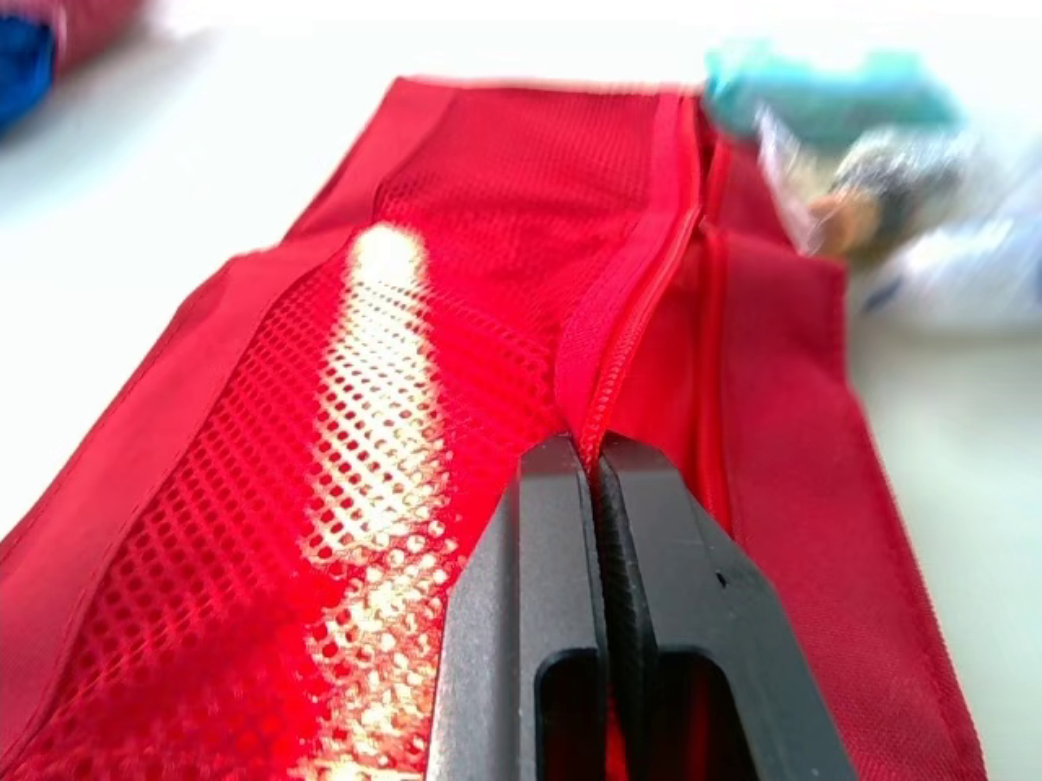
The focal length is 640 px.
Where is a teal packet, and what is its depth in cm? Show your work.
Pixel: (826, 104)
Edges: (706, 87), (954, 107)
Span in pixels = √((954 - 706)² + (107 - 87)²) = 249 px
Actual span ≈ 9.5 cm
Depth = focal length × actual span / span in pixels = 640 × 9.5 / 249 = 24.4 cm
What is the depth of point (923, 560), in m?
0.128
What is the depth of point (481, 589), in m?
0.066
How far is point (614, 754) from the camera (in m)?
0.063
